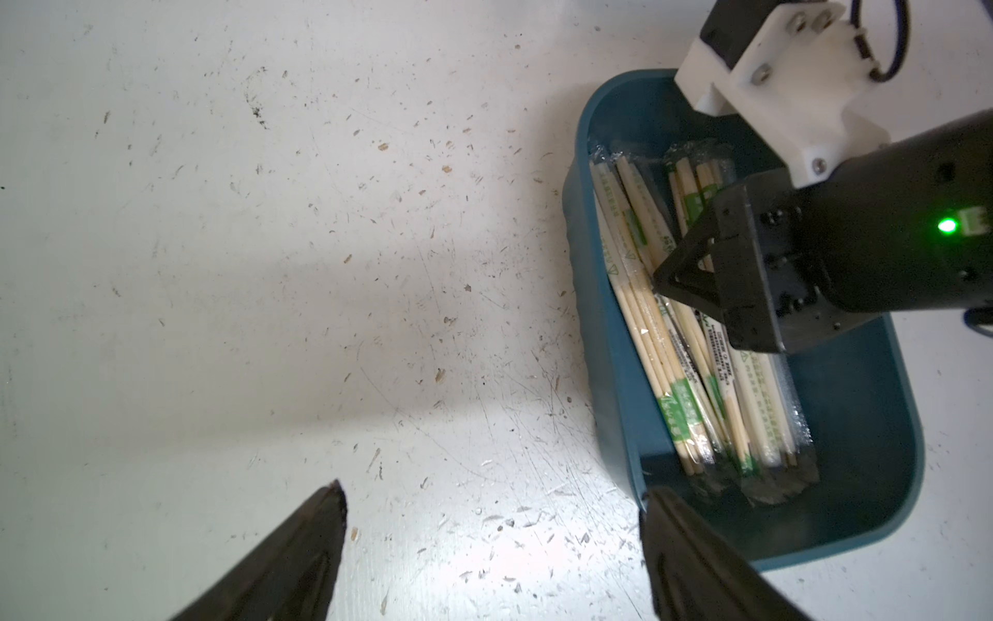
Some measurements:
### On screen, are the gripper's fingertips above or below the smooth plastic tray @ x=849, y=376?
below

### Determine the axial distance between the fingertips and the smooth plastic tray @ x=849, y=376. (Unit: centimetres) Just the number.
10.3

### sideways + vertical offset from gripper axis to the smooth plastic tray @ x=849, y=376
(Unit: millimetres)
210 to the right, 38 down

